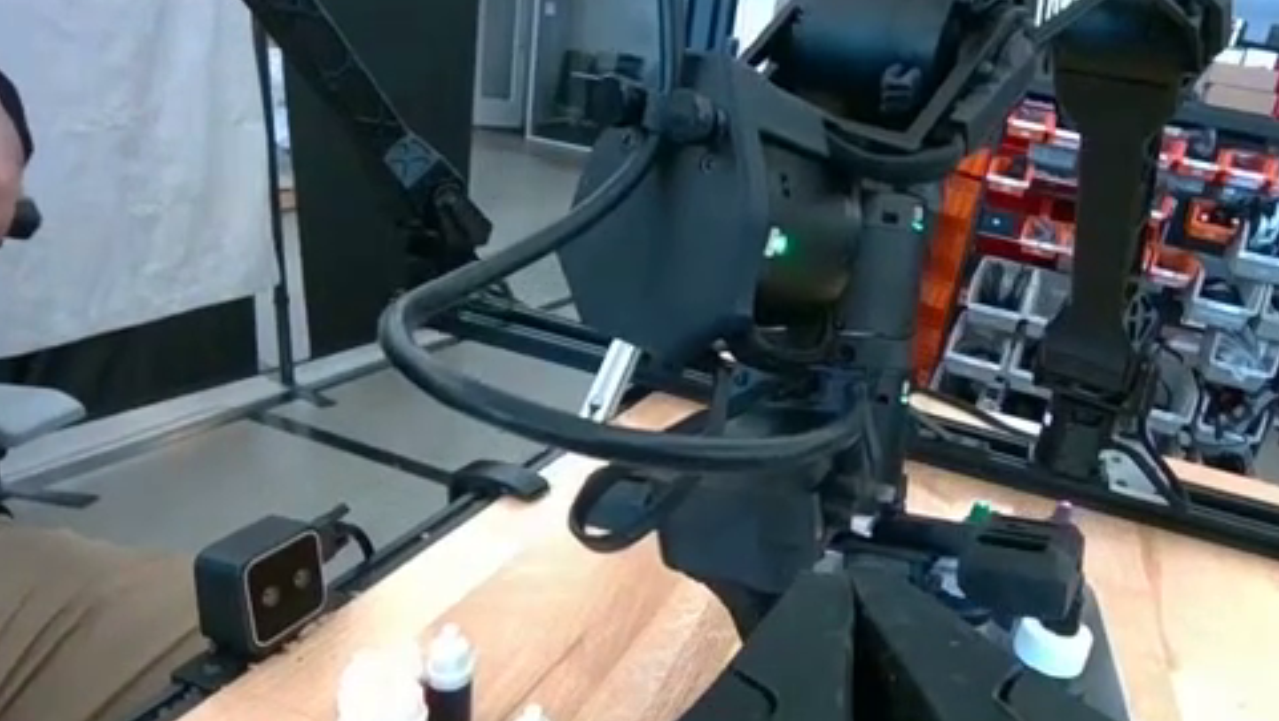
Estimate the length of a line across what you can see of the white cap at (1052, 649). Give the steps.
Physical size ≈ 2.9 cm
Edges: (1015, 645), (1089, 653)
Size in pixels = sqrt((1089 - 1015)^2 + (653 - 645)^2) = 74 px
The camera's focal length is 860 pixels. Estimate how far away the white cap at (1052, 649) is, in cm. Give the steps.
Depth = focal length * physical size / size in pixels = 860 * 2.9 / 74 = 33.7 cm
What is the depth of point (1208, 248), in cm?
208.3
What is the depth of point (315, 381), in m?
2.665
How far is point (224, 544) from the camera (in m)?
0.370
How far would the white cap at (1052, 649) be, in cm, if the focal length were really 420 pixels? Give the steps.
Depth = focal length * physical size / size in pixels = 420 * 2.9 / 74 = 16.5 cm
